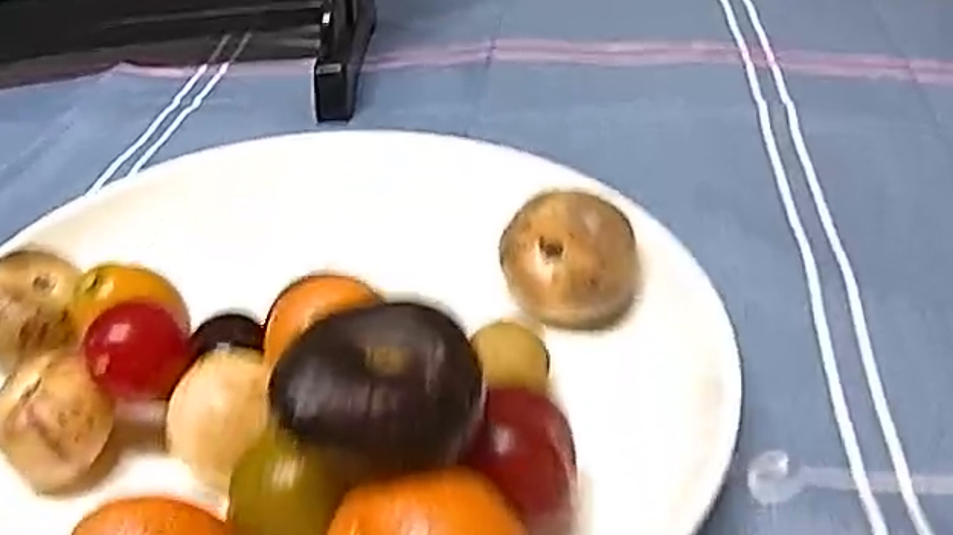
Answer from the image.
hey, quick one: which side does the black stand at (310,9) need to scoot toward to be centred horizontally in the picture? right
Should the dark fruit at (386,381) go down or up in the frame in order to reach the white plate at (403,209)? up
What depth direction, closer to the camera or farther from it, takes the black stand at (310,9) to the dark fruit at (386,381)? closer
